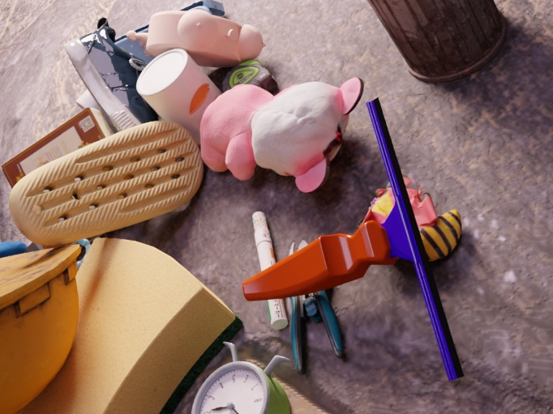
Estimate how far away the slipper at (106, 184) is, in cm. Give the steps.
Edge pixels: (11, 217), (199, 153)
True span across the line of sight: about 23.1 cm
Span in pixels = sqrt((199 - 11)^2 + (217 - 153)^2) = 199 px
Focal length: about 740 px
Distance = focal length * true span / span in pixels = 740 * 23.1 / 199 = 85.9 cm
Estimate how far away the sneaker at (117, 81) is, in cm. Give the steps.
Edge pixels: (98, 19), (157, 119)
True span across the line of sight: about 15.7 cm
Span in pixels = sqrt((157 - 98)^2 + (119 - 19)^2) = 116 px
Distance = focal length * true span / span in pixels = 740 * 15.7 / 116 = 100.2 cm
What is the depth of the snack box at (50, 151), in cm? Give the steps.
Edge pixels: (2, 172), (104, 117)
True span across the line of sight: about 14.9 cm
Span in pixels = sqrt((104 - 2)^2 + (172 - 117)^2) = 116 px
Distance = focal length * true span / span in pixels = 740 * 14.9 / 116 = 95.1 cm
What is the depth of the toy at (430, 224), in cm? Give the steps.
Edge pixels: (375, 192), (459, 242)
True span across the line of sight: about 9.1 cm
Span in pixels = sqrt((459 - 375)^2 + (242 - 192)^2) = 98 px
Distance = focal length * true span / span in pixels = 740 * 9.1 / 98 = 68.7 cm
